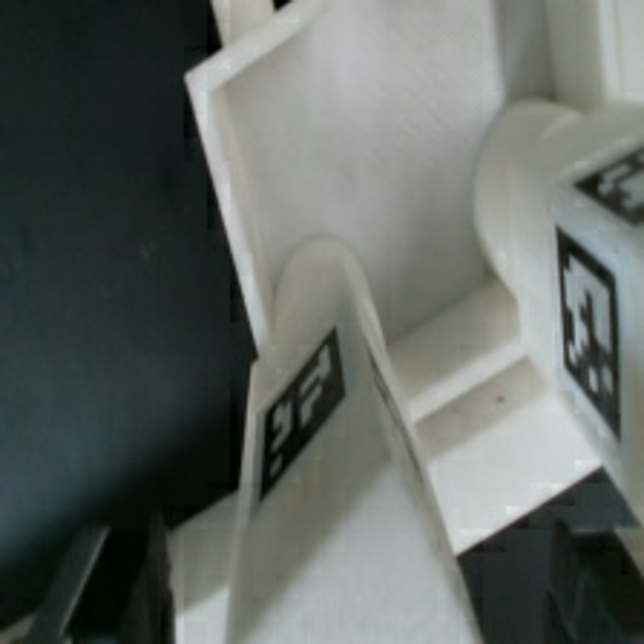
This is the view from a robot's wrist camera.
In camera coordinates, pixel x=58, y=41 has a depth of 5.1 in.
Of the two, pixel x=38, y=107 and pixel x=10, y=582, the one nearest the camera is pixel x=38, y=107.
Between pixel x=263, y=490 and pixel x=107, y=518, the one lying at greater depth is pixel x=107, y=518.
Pixel x=372, y=501 lies at a distance from pixel x=263, y=490 of about 1.1 in.
Measured from the camera, pixel x=372, y=501 is 2.5 in away.
The segment joining pixel x=10, y=582 and pixel x=107, y=518 has a length of 1.5 in.
